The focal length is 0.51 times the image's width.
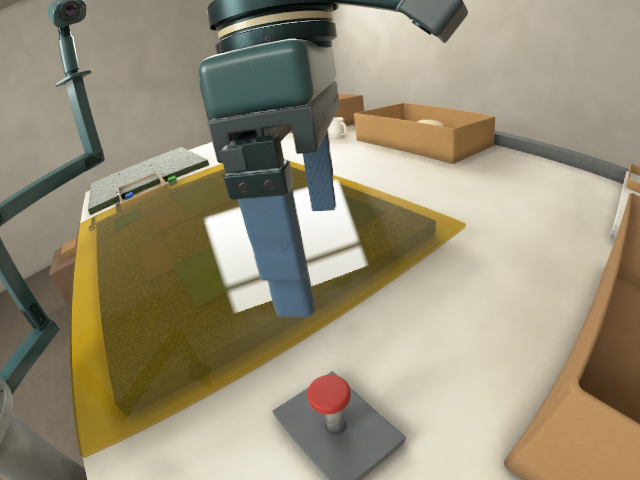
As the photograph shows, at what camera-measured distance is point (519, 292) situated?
0.502 m

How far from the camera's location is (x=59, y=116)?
84.35 inches

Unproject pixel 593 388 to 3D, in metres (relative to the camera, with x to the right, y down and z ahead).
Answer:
(0.381, 0.207, 0.302)

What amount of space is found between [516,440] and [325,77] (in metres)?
0.428

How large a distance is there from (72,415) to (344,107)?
86.44 inches

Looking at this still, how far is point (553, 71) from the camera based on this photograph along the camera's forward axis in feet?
4.640

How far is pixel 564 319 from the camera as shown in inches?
16.77

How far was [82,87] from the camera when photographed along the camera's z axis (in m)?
0.458

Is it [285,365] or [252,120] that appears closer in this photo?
[252,120]

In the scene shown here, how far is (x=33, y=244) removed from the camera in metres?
2.342

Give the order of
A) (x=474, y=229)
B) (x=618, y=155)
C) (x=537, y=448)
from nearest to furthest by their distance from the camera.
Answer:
(x=537, y=448)
(x=474, y=229)
(x=618, y=155)

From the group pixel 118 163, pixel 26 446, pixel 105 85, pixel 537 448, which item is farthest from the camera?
pixel 118 163

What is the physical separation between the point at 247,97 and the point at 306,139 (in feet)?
0.097

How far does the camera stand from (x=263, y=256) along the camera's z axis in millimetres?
144

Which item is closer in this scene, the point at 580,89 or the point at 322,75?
the point at 322,75

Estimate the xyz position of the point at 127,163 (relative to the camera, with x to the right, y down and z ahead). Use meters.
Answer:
(-1.901, -0.755, 2.745)

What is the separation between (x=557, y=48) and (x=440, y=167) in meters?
1.367

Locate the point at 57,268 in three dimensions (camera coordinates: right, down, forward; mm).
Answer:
(-1667, 181, 1575)

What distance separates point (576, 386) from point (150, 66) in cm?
346.1

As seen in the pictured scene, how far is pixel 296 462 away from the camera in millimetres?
322

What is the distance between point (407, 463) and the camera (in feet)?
0.992

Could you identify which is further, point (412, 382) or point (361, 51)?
point (361, 51)

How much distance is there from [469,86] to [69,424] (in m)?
3.197
